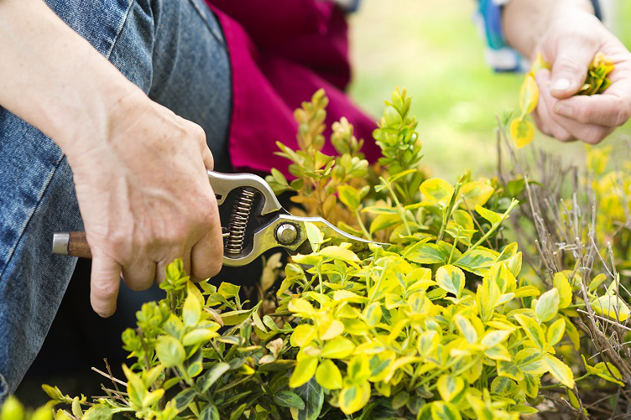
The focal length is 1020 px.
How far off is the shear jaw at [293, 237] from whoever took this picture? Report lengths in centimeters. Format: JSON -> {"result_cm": 63.8}
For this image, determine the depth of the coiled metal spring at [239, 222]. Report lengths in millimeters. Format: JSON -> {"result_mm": 635}
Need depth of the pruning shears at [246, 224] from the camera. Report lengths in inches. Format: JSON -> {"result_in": 25.1}
